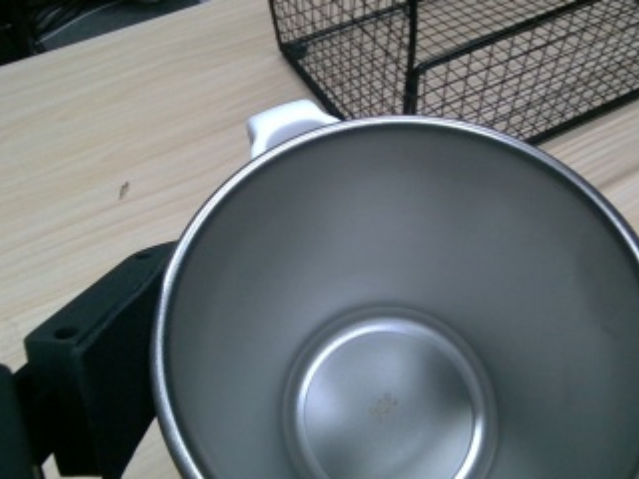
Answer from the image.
Q: Relative to the spot at pixel (88,264), how far back does the spot at pixel (38,32) sit in centimeters? Use a full sentence.
A: Subtracting the depth of the spot at pixel (88,264) from that of the spot at pixel (38,32) gives 147.6 cm.
Q: Which object, the spot at pixel (190,168) or the spot at pixel (616,338), has more distance to the camera? Use a full sentence.
A: From the camera's viewpoint, the farther of the spot at pixel (190,168) and the spot at pixel (616,338) is the spot at pixel (190,168).
Q: Please tell me the depth of the spot at pixel (130,300) as seen from the camera. Measure in centimeters. Use a full sentence.
A: The distance from the camera to the spot at pixel (130,300) is 7.3 cm.
Q: The spot at pixel (616,338) to the spot at pixel (38,32), how far in centimeters? Use a full sentence.
A: As the crow flies, the spot at pixel (616,338) to the spot at pixel (38,32) is 218.0 cm.
Q: Between the spot at pixel (374,34) and the spot at pixel (88,264), what's the distance in centimeters? Use a full sentence.
A: The segment joining the spot at pixel (374,34) and the spot at pixel (88,264) has a length of 29.7 cm.
